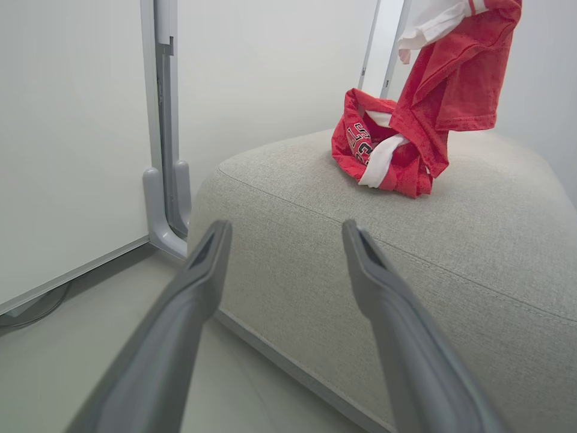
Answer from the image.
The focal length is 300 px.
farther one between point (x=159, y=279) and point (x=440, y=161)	point (x=159, y=279)
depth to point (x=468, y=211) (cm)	33.3
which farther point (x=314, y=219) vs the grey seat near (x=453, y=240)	point (x=314, y=219)
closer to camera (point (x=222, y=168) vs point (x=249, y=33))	point (x=222, y=168)
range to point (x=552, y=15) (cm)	86.3
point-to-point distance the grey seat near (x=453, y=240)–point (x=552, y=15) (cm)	112.6
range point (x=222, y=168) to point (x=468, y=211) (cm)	33.9
